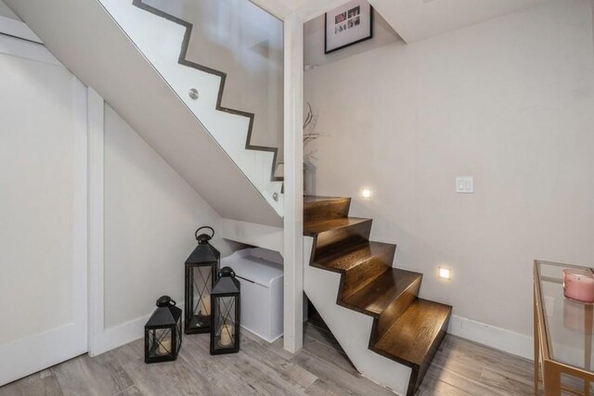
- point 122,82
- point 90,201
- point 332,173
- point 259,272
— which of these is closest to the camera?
point 122,82

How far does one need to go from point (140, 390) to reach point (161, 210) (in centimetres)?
115

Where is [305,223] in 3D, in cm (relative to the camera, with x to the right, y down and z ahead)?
(7, 19, 211)

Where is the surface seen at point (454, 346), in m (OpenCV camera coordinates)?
(1.10, 1.04, 1.93)

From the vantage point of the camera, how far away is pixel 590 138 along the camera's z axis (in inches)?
62.4

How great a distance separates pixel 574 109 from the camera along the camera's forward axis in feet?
5.33

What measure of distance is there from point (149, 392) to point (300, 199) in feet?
4.50

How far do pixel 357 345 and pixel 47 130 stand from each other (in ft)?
7.34

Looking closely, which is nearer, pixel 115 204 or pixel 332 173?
pixel 115 204

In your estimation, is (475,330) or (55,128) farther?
(475,330)

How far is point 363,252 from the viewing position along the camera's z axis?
83.6 inches

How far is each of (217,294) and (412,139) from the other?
6.15 feet

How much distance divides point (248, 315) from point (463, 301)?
163 centimetres

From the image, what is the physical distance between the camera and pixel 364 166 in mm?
2494

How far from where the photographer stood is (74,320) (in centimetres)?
175

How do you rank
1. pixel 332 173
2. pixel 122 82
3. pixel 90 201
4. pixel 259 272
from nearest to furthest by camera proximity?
pixel 122 82 < pixel 90 201 < pixel 259 272 < pixel 332 173

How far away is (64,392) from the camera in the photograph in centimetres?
149

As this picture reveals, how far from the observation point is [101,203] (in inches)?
71.2

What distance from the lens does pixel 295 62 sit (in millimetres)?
1776

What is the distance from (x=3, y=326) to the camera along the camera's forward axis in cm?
152

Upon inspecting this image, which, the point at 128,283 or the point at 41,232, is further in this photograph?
the point at 128,283

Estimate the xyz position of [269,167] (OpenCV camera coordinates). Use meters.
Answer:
(-0.19, -0.21, 1.88)

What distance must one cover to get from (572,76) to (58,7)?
273 centimetres
